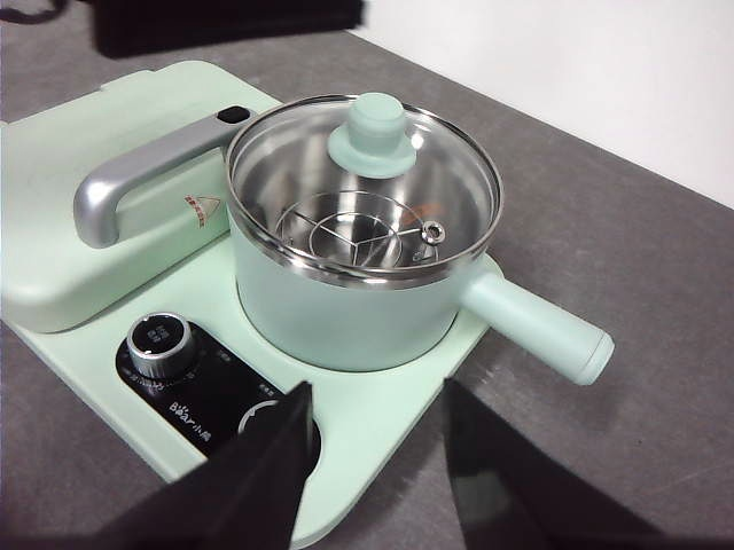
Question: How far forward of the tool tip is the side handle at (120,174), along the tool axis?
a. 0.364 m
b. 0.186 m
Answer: b. 0.186 m

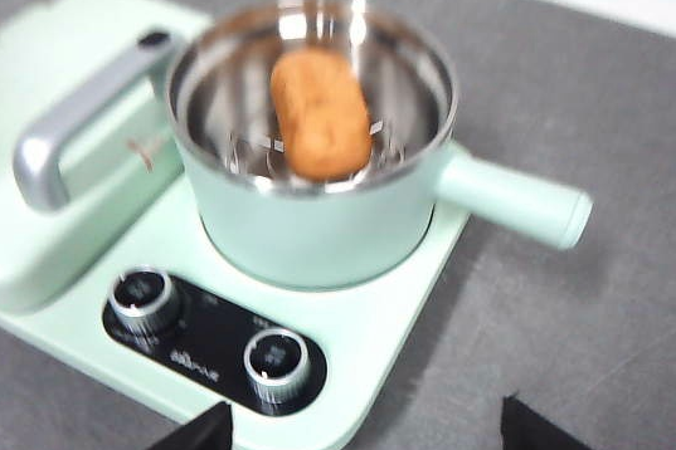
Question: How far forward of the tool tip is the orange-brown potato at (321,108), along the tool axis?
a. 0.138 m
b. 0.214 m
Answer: b. 0.214 m

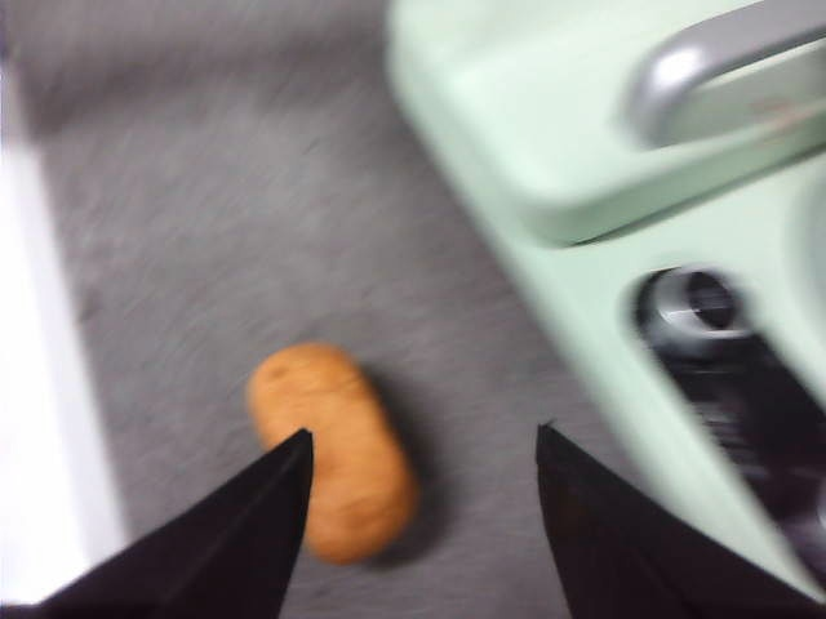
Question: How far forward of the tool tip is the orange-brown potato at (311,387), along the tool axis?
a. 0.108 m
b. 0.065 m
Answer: a. 0.108 m

